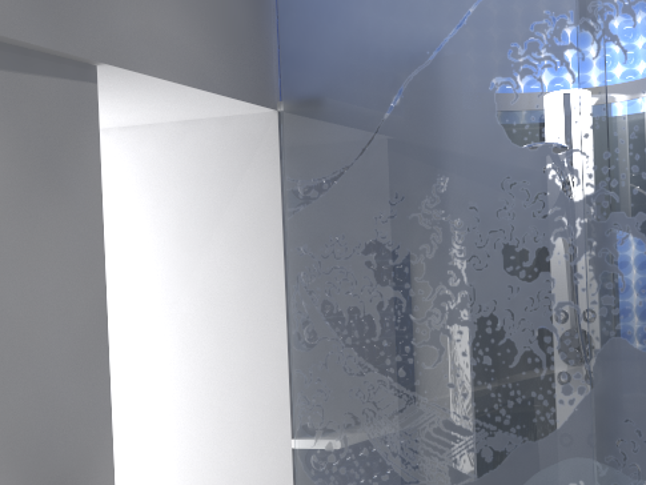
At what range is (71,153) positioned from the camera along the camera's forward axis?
9.95 ft

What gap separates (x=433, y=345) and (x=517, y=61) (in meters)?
0.92

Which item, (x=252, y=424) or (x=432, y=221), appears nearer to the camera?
(x=432, y=221)

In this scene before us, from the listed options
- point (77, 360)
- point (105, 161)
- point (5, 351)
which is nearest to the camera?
point (5, 351)

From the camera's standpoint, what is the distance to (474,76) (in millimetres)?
3668

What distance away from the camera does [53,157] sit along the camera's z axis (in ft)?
9.76

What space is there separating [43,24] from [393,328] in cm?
147

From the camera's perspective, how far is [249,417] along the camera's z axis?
4035mm

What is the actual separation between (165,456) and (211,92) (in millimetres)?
1346

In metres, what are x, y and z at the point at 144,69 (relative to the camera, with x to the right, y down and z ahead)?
(-0.48, -0.47, 3.29)

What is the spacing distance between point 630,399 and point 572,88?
95 centimetres

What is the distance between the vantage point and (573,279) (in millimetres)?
3514

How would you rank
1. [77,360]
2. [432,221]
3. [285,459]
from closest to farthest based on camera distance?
1. [77,360]
2. [432,221]
3. [285,459]

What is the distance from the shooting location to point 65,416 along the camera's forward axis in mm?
2951

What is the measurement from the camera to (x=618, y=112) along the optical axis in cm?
344

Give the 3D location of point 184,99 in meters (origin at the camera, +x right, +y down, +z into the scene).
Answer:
(-0.42, -0.44, 3.72)

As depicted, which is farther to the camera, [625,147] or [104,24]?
[625,147]

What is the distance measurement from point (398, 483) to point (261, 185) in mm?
1093

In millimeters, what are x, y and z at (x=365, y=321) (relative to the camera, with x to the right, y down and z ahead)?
(139, 257, 3821)

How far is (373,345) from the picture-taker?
3.81 meters

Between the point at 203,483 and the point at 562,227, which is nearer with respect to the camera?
the point at 562,227

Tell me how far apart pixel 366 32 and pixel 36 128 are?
4.25 ft

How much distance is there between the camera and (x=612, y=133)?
3.45 metres
